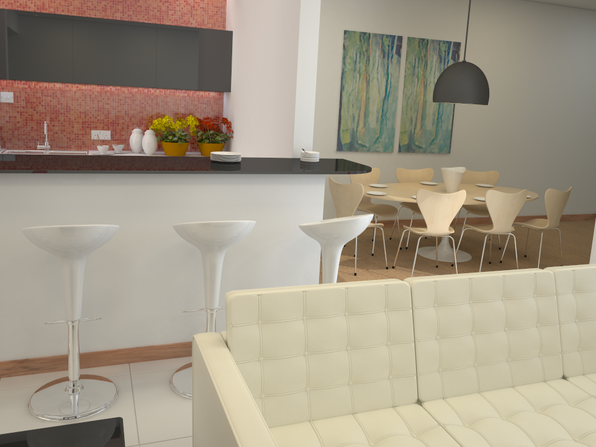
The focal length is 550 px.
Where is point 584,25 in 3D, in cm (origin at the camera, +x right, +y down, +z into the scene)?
(423, -292, 790)

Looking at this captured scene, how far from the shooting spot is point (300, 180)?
141 inches

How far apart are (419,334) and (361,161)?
500 cm

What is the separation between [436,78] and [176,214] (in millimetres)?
5043

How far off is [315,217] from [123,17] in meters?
3.63

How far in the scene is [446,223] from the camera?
5223 mm

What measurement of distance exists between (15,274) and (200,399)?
5.51ft

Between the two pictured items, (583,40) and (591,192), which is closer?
(583,40)

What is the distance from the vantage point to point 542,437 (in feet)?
7.02

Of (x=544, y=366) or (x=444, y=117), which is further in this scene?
(x=444, y=117)

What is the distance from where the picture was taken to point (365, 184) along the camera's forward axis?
21.2ft

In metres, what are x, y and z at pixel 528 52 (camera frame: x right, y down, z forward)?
(3.28, -2.44, 7.67)

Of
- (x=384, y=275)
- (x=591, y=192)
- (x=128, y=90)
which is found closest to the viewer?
(x=384, y=275)

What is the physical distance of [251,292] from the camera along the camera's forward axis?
6.95 ft

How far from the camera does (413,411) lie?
2.25 m

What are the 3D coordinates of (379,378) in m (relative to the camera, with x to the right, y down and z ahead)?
(0.33, 0.62, 2.26)

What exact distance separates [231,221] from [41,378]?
1480 millimetres

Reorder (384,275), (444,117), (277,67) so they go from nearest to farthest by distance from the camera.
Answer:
(277,67) → (384,275) → (444,117)

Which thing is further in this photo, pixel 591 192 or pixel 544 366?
pixel 591 192

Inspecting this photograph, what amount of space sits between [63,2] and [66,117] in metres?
1.18

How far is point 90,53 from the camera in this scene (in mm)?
5461

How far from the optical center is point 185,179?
3.32 meters

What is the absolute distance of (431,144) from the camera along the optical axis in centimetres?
744
